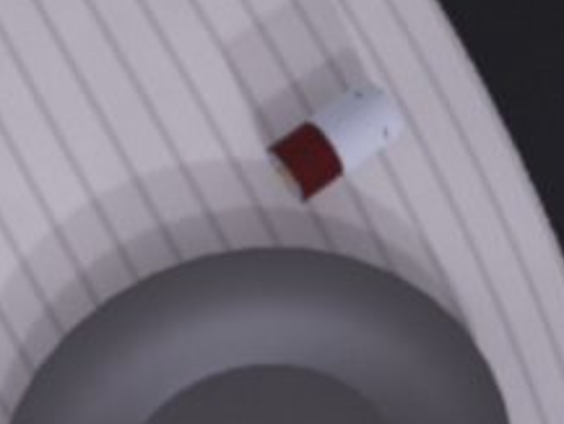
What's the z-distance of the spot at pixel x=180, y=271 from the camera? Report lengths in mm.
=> 256 millimetres
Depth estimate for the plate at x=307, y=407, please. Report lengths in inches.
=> 10.9 inches
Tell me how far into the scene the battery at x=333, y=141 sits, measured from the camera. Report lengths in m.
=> 0.258 metres
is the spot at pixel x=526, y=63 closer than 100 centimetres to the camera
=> yes
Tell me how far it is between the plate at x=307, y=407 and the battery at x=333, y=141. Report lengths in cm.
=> 11.0 centimetres
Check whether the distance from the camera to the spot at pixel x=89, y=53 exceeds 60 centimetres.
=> no
